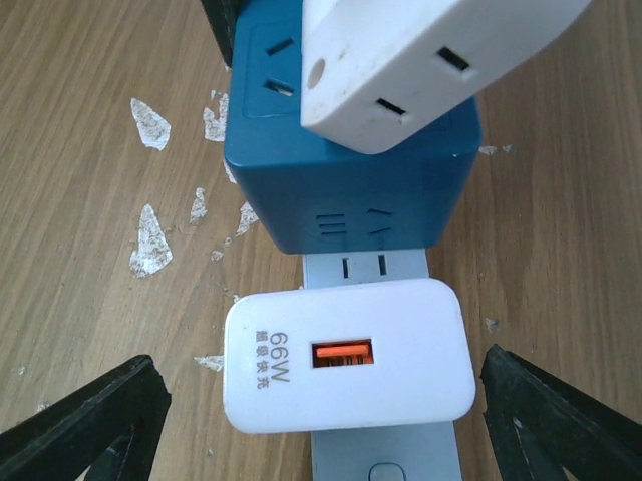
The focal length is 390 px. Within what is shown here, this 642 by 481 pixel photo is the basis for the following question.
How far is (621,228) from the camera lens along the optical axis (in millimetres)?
172

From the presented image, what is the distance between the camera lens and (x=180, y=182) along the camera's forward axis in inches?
7.26

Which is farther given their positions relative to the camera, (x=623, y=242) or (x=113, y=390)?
(x=623, y=242)

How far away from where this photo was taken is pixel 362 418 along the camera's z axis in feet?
0.248

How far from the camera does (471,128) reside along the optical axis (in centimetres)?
8.6

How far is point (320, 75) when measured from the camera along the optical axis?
0.076 metres

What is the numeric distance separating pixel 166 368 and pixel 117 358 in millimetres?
20

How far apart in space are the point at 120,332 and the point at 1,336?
0.050m

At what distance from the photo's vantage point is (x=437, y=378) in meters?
0.078

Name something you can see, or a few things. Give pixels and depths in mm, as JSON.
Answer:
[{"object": "white plug", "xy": [350, 368], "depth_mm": 79}, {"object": "pale power strip", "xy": [381, 269], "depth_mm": 138}, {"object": "blue socket cube", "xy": [351, 184], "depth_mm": 95}, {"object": "white adapter", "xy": [431, 51], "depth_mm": 54}]

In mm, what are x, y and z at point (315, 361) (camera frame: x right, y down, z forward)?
(-1, 24, 80)

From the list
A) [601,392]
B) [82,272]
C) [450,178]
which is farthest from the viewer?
[82,272]

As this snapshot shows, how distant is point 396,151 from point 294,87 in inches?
1.20

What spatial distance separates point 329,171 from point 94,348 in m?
0.130

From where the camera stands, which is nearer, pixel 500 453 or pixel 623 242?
pixel 500 453

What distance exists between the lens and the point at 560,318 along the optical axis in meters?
0.159

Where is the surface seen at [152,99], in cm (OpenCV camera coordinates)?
(-8.8, -7.4, 20.3)

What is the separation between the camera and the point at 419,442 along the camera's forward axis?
11.4 centimetres
